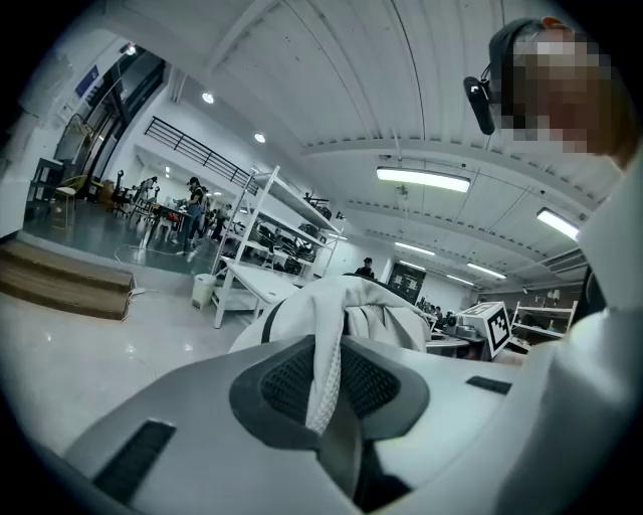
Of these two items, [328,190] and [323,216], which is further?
[328,190]

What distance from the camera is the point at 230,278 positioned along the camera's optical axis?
4.751 feet

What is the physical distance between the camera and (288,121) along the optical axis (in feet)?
6.001

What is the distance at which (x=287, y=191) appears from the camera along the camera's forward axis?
192.6cm

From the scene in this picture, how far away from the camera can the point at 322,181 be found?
309.1 cm

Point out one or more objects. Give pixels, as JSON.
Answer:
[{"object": "thin white woven strap", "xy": [325, 378]}, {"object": "white table", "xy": [264, 284]}]

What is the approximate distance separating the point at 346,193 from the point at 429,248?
2.963 metres

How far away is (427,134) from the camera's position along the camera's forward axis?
4.093 feet

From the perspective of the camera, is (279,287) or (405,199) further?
(405,199)

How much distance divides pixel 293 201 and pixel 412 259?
406.2cm

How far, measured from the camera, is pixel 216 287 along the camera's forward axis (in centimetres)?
200.1

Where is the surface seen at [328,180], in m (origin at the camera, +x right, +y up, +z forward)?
(0.086, 1.760, 3.182)

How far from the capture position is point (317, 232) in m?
2.905

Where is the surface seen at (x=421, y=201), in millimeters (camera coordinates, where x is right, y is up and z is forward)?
(1878, 1110, 2548)

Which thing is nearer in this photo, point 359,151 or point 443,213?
point 359,151

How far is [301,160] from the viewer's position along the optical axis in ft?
8.288

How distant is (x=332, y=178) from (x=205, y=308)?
3326mm

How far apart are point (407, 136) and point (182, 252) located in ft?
12.976
